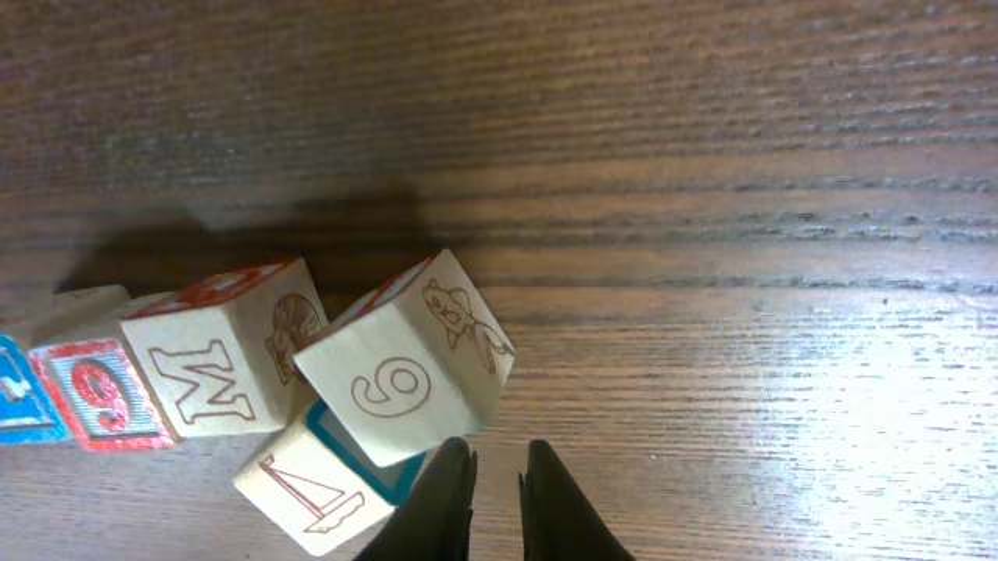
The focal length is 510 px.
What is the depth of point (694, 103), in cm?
9.6
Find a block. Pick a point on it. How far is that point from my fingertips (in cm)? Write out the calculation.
Where the fingertips would meet: at (493, 464), depth ≈ 9.5 cm
Block: at (407, 363), depth ≈ 9.2 cm
Ahead = object depth − fingertip depth = 9.2 − 9.5 = -0.3 cm
Right of the fingertips ≈ -1.6 cm
Down from the fingertips ≈ -1.9 cm
Distance = √(ahead² + right² + down²) = √((-0.3)² + (-1.6)² + (-1.9)²) = 2.5 cm
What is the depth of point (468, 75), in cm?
10.2
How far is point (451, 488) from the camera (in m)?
0.072
